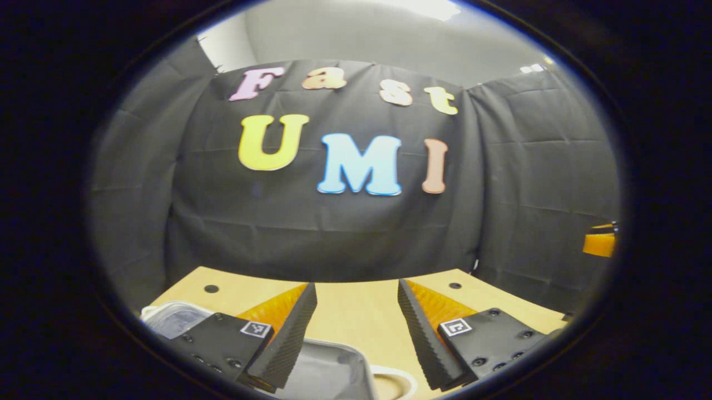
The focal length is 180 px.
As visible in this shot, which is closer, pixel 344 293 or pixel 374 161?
pixel 344 293

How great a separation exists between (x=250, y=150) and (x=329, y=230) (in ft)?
2.079

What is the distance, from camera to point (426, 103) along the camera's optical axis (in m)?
0.922

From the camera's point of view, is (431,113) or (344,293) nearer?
(344,293)

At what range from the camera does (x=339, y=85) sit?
0.835m

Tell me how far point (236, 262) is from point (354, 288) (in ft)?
2.132

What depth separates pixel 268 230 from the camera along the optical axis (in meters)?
0.796

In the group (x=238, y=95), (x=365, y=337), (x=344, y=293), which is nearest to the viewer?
(x=365, y=337)

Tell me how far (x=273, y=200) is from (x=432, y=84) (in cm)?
137.8

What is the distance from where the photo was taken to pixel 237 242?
767 mm

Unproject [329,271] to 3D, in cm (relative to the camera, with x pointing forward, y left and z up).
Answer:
(82.1, 13.3, -38.5)

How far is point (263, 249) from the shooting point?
779 mm

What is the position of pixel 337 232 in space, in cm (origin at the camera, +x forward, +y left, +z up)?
(83.8, 8.5, -15.5)

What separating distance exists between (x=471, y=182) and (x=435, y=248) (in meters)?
0.481

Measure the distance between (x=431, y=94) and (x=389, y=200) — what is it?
2.999ft

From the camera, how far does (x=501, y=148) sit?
0.736m

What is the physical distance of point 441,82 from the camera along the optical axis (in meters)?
0.937

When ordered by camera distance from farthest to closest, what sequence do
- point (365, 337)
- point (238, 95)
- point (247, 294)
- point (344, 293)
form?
point (238, 95) > point (344, 293) > point (247, 294) > point (365, 337)

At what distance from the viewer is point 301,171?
0.836m

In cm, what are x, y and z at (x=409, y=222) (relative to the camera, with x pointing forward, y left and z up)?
(90.0, -28.0, -11.1)

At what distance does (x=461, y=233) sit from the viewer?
0.885 m

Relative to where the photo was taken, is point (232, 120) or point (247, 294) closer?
point (247, 294)

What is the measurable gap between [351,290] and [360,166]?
646 mm
